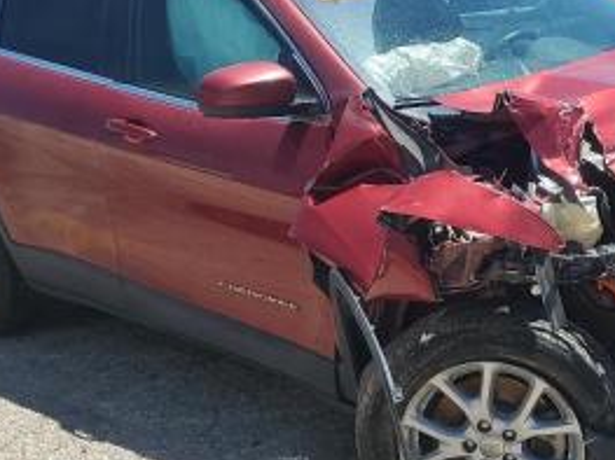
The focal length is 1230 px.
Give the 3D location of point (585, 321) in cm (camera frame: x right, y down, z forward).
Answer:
(77, 26, 338)

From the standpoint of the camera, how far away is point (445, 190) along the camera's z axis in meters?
3.26

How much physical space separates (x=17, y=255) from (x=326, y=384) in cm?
192

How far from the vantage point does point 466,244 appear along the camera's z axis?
3.26 metres

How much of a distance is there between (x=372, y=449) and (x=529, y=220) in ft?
3.03

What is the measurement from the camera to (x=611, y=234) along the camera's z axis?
129 inches

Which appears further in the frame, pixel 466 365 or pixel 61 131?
pixel 61 131

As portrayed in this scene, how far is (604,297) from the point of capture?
329 cm

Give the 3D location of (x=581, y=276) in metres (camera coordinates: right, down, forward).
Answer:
(0.72, 0.12, 3.18)

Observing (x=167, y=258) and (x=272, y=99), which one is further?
(x=167, y=258)

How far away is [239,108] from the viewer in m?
3.75

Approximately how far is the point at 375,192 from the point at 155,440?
5.05 ft

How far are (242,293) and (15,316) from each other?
1.84 metres

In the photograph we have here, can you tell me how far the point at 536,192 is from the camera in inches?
127

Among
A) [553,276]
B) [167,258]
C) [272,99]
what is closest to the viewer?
[553,276]

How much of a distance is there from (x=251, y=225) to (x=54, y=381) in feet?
5.03

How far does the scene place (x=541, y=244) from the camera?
3088 mm

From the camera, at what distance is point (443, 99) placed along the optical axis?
3.75 m

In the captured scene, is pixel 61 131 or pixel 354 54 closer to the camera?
pixel 354 54

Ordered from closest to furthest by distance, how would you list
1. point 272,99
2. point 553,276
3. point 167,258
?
point 553,276
point 272,99
point 167,258

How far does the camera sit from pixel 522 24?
14.3 feet

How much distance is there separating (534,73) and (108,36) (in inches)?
65.4

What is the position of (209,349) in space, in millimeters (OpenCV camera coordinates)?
(-341, 420, 4445)
